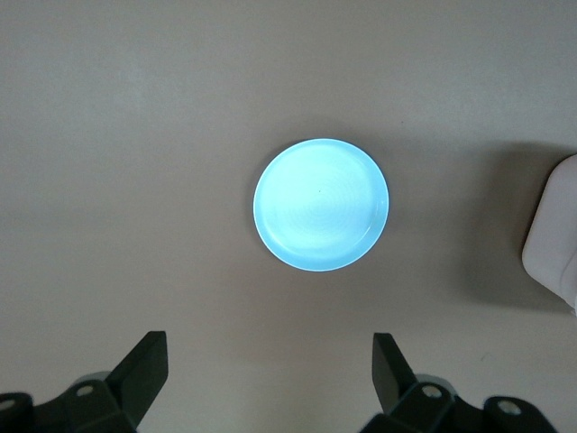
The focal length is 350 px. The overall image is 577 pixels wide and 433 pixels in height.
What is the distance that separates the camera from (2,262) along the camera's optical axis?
0.484 meters

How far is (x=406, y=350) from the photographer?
1.869 ft

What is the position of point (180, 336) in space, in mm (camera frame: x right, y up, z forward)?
(-170, -178, 535)

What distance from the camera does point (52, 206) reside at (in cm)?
46.8

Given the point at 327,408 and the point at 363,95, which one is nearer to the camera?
the point at 363,95

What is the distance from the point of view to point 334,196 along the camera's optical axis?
1.597ft

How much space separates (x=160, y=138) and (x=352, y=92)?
0.843 feet

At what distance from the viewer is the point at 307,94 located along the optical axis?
1.477ft

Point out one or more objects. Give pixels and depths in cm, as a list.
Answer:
- blue plate (321, 204): 48.9 cm
- box (554, 234): 45.9 cm

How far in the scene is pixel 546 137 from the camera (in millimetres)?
487

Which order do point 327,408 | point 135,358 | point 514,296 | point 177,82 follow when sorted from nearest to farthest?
point 135,358
point 177,82
point 514,296
point 327,408

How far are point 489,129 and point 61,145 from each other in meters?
0.572

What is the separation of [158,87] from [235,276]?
0.275 m

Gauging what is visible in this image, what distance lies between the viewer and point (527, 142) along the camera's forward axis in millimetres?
487

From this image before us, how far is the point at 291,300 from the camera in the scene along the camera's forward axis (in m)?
0.530

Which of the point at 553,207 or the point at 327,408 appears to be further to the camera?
the point at 327,408

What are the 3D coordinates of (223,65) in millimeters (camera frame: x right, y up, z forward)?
(-85, 193, 434)

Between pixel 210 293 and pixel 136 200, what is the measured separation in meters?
0.169
